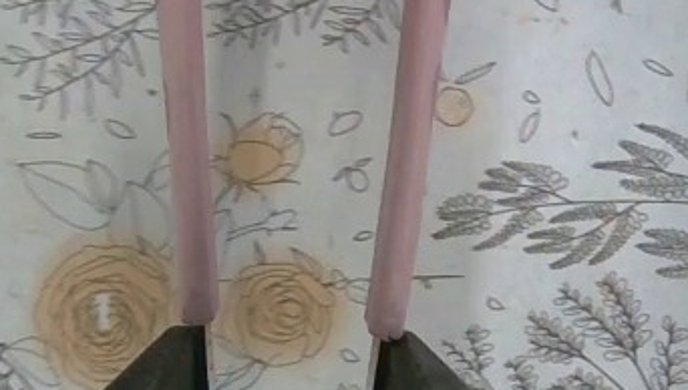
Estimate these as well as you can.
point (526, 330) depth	213 mm
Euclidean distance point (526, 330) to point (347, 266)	46 mm
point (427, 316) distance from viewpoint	213 mm
